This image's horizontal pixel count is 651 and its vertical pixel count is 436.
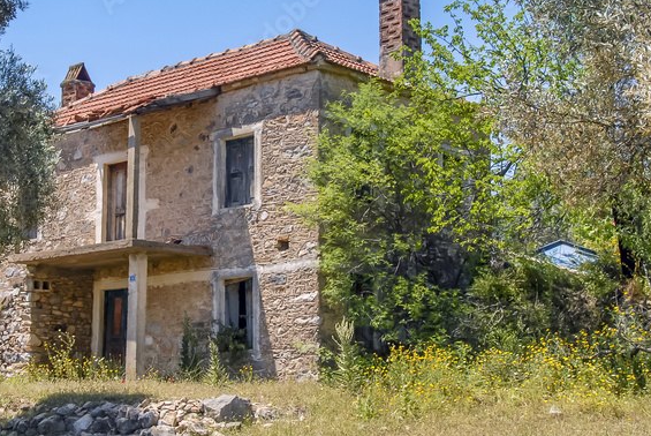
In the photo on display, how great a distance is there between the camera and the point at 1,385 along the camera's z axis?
52.3 feet

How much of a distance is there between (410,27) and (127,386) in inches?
347

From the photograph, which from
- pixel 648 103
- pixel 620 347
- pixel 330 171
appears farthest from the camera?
pixel 330 171

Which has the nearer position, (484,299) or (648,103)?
(648,103)

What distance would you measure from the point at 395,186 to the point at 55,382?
23.9 feet

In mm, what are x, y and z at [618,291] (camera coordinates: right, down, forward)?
(4694, 1168, 14706)

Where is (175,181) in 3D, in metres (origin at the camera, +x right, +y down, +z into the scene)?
(-3.05, -0.74, 17.49)

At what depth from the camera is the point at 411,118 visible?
53.3ft

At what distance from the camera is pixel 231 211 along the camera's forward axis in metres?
16.7

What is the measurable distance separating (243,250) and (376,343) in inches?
117

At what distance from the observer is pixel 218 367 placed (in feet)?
50.2

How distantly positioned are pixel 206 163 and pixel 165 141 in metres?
1.23

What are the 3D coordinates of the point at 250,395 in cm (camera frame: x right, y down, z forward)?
(-117, 274, 1358)

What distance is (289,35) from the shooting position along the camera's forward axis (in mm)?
17329

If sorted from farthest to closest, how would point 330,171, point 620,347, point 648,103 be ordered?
point 330,171, point 620,347, point 648,103

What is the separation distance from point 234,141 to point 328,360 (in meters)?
4.80

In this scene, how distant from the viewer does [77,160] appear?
18.6 metres

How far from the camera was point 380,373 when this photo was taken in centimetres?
1422

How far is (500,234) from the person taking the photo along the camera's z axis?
16.5 meters

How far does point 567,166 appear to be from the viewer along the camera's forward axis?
8444 millimetres

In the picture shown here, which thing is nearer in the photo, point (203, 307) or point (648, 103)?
point (648, 103)

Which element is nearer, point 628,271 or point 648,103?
point 648,103

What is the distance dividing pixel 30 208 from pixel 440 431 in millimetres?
5837
